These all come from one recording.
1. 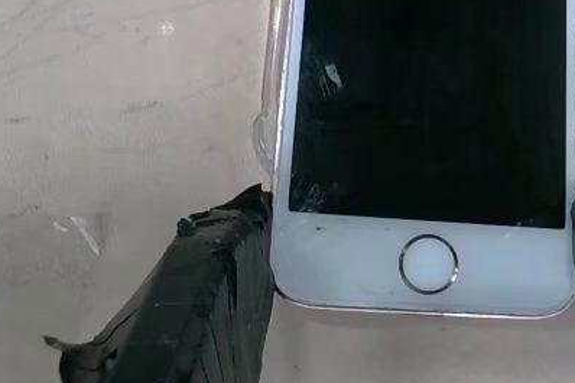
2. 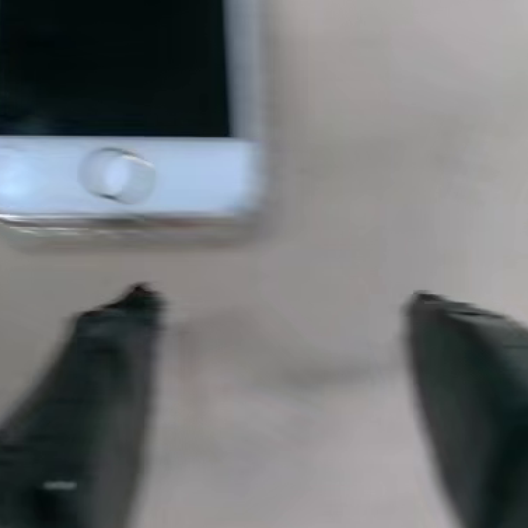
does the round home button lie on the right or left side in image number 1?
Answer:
right
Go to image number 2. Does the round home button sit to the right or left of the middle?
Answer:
left
